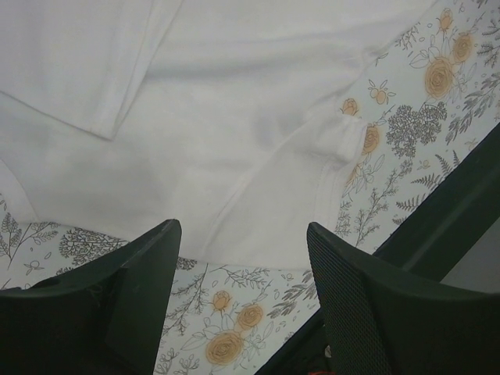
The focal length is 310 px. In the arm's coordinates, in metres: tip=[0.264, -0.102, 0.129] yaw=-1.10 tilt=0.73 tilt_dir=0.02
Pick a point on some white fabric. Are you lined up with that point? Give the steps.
White fabric: pixel (75, 60)
Going straight down, the gripper lands at: (192, 181)
Gap right in the picture ≈ -0.078 m
Gap up in the picture ≈ 0.090 m
Picture right, in the arm's axes = (cos(yaw), sin(yaw)) = (cos(-1.10), sin(-1.10)) = (0.454, -0.891)
Picture up, in the arm's axes = (-sin(yaw), cos(yaw)) = (0.891, 0.454)
Move = gap right × picture right + gap up × picture up = -0.078 × (0.454, -0.891) + 0.090 × (0.891, 0.454) = (0.045, 0.110) m
Target = tip + move = (0.264, -0.102) + (0.045, 0.110) = (0.309, 0.008) m
Distance to move = √(0.045² + 0.110²) = 0.119 m
Lined up (within 0.02 m)? 0.119 ≥ 0.02, so no
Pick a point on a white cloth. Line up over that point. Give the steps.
White cloth: pixel (235, 144)
Going straight down, the gripper lands at: (192, 181)
Gap right in the picture ≈ 0.037 m
Gap up in the picture ≈ 0.029 m
Picture right, in the arm's axes = (cos(yaw), sin(yaw)) = (cos(-1.10), sin(-1.10)) = (0.454, -0.891)
Picture up, in the arm's axes = (-sin(yaw), cos(yaw)) = (0.891, 0.454)
Move = gap right × picture right + gap up × picture up = 0.037 × (0.454, -0.891) + 0.029 × (0.891, 0.454) = (0.043, -0.020) m
Target = tip + move = (0.264, -0.102) + (0.043, -0.020) = (0.307, -0.122) m
Distance to move = √(0.043² + (-0.020)²) = 0.047 m
Lined up already (within 0.02 m)? 0.047 ≥ 0.02, so no
